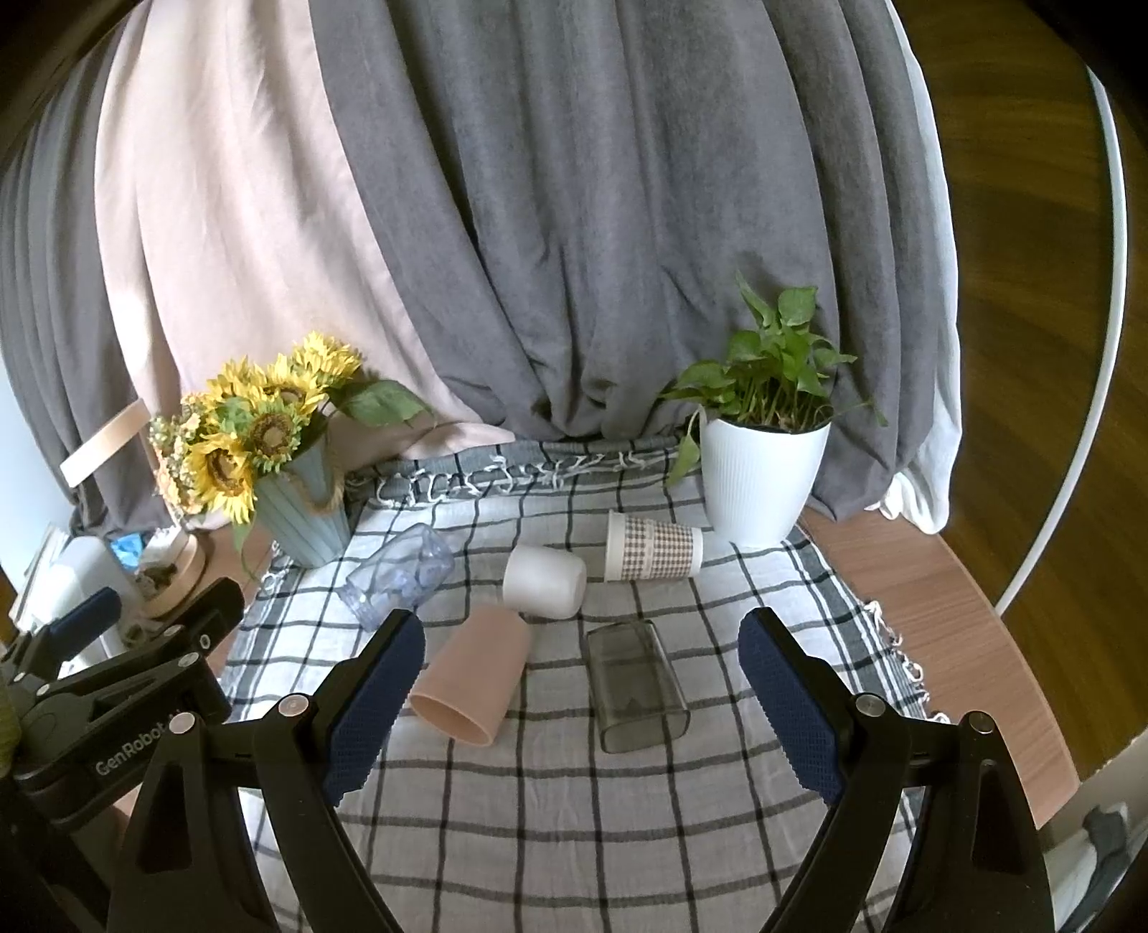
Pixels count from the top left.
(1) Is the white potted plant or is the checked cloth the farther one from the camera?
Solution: the white potted plant
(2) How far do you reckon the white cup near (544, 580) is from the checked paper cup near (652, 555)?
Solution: ~106 millimeters
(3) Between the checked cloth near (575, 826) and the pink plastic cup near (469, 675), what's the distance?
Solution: ~141 millimeters
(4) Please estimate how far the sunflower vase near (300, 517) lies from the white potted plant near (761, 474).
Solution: ~516 millimeters
